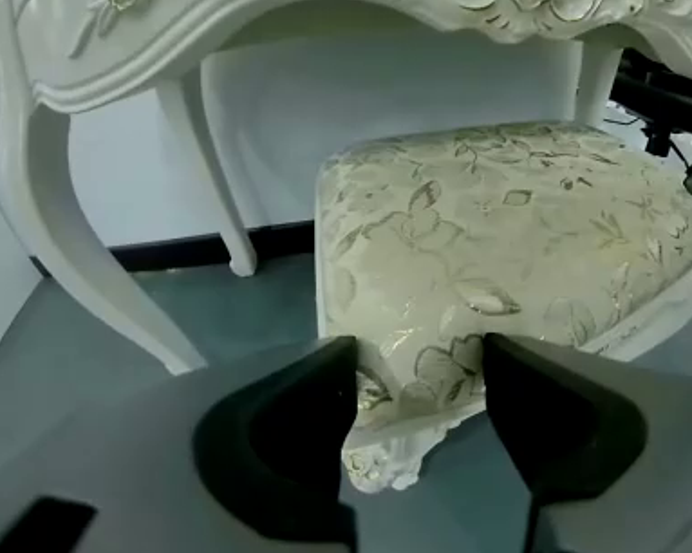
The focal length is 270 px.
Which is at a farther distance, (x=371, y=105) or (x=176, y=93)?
(x=371, y=105)

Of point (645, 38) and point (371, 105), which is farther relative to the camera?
point (371, 105)

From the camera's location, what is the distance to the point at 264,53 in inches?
17.54

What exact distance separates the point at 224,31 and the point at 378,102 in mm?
471

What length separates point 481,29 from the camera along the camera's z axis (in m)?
0.12

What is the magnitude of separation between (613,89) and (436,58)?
535 mm

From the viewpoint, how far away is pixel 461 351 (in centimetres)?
9.9

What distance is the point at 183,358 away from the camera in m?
0.43

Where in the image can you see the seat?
[514, 244]

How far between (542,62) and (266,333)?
0.91m

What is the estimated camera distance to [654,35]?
80 mm

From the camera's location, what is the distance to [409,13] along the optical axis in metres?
0.12

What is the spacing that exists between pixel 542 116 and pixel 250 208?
32.07 inches

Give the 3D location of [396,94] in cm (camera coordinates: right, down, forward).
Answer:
(9.3, -38.7, 49.9)

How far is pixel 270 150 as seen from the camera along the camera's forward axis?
0.60 m

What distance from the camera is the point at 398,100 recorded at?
50.7 centimetres

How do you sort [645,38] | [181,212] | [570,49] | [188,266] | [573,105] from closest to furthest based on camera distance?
[645,38] → [570,49] → [573,105] → [181,212] → [188,266]

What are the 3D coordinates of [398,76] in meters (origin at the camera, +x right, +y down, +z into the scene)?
(0.092, -0.415, 0.470)
